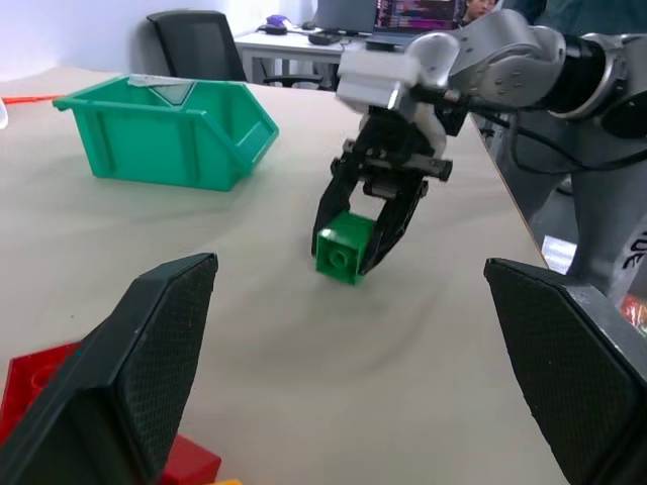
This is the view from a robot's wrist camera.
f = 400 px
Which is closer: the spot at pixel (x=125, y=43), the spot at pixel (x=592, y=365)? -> spot at pixel (x=592, y=365)
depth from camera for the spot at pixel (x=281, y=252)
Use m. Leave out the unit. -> 0.303
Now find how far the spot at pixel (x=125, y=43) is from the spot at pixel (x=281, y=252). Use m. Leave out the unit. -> 0.855
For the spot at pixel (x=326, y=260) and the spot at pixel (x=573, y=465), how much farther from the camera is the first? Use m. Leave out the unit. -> 0.207
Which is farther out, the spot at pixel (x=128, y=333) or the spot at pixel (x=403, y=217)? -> spot at pixel (x=403, y=217)
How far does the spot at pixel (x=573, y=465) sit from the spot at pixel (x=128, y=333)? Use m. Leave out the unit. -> 0.077
